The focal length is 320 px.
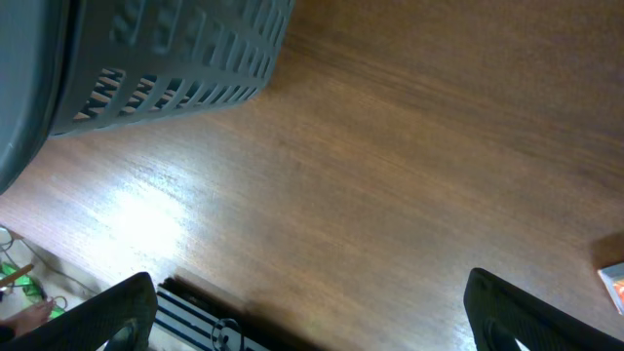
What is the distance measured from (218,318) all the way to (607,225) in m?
0.429

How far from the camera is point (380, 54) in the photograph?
0.319 meters

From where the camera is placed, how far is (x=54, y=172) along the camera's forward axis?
16.98 inches

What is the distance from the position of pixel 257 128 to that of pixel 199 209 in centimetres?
12.8

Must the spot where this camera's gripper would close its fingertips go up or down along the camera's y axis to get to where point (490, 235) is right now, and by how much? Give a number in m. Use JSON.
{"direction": "down", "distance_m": 0.027}

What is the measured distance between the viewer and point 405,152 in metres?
0.329

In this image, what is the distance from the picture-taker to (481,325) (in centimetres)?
8.7

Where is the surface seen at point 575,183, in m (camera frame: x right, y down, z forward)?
(0.251, 0.007, 0.299)

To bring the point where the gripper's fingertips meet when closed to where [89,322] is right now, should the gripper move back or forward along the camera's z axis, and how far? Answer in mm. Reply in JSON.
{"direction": "back", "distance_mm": 28}

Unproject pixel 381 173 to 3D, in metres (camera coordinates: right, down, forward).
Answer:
(0.073, -0.003, 0.338)

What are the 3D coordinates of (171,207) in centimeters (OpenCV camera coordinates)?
(-18.0, 3.9, 40.0)

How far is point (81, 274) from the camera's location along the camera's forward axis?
17.87 inches

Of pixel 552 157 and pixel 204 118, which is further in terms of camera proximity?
pixel 204 118

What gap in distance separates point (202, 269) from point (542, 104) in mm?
419

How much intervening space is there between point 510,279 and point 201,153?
0.368 metres

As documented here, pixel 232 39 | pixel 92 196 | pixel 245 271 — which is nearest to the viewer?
pixel 232 39

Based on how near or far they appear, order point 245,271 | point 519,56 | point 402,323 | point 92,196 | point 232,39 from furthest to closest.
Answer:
point 92,196, point 245,271, point 402,323, point 519,56, point 232,39

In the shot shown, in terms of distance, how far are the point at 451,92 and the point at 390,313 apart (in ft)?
0.819

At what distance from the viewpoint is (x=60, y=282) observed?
46.7 centimetres

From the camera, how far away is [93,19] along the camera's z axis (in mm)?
101

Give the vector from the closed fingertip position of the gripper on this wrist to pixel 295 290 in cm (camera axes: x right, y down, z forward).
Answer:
(-2.0, 10.4, 28.6)

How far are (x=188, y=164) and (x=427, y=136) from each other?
0.908 feet

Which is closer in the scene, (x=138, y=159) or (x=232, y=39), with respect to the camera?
(x=232, y=39)

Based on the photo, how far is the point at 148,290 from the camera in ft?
0.301

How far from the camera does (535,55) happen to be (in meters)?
0.291

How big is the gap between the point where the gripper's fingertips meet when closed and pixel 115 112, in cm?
11.7

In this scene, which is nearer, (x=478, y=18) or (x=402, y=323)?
(x=478, y=18)
